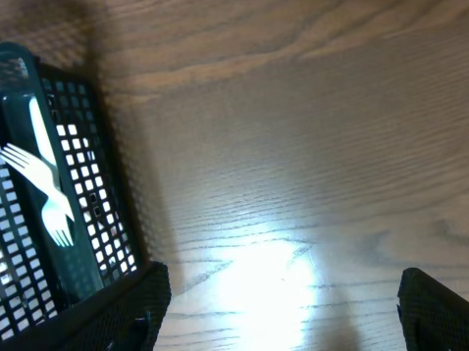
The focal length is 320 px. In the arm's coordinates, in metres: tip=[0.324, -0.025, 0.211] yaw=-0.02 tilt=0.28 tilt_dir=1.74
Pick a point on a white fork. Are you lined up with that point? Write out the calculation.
White fork: at (20, 159)
Spot straight below the gripper: (295, 174)
Offset right in the image ≈ -0.273 m
Offset up in the image ≈ 0.014 m
Image right, in the arm's axes = (cos(yaw), sin(yaw)) = (cos(-0.02), sin(-0.02)) = (1.000, -0.020)
Image up, in the arm's axes = (-sin(yaw), cos(yaw)) = (0.020, 1.000)
Move = offset right × image right + offset up × image up = -0.273 × (1.000, -0.020) + 0.014 × (0.020, 1.000) = (-0.273, 0.019) m
New position = tip + move = (0.324, -0.025) + (-0.273, 0.019) = (0.051, -0.006) m
Length of the move = √((-0.273)² + 0.019²) = 0.274 m
Lined up (within 0.02 m)? 0.274 ≥ 0.02, so no
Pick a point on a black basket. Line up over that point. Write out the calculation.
Black basket: at (34, 276)
Spot straight below the gripper: (295, 174)
Offset right in the image ≈ -0.268 m
Offset up in the image ≈ -0.108 m
Image right, in the arm's axes = (cos(yaw), sin(yaw)) = (cos(-0.02), sin(-0.02)) = (1.000, -0.020)
Image up, in the arm's axes = (-sin(yaw), cos(yaw)) = (0.020, 1.000)
Move = offset right × image right + offset up × image up = -0.268 × (1.000, -0.020) + (-0.108) × (0.020, 1.000) = (-0.270, -0.103) m
New position = tip + move = (0.324, -0.025) + (-0.270, -0.103) = (0.054, -0.128) m
Length of the move = √((-0.270)² + (-0.103)²) = 0.289 m
Lined up to begin with (within 0.02 m)? 0.289 ≥ 0.02, so no
